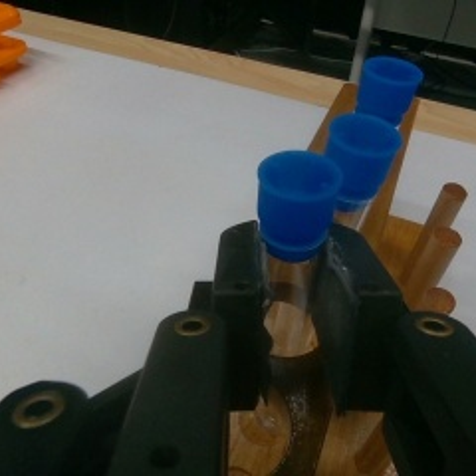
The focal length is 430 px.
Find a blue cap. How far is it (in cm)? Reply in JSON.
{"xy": [300, 177], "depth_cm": 7.6}
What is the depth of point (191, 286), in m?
0.221
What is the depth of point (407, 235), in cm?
22.8
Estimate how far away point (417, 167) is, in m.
0.299
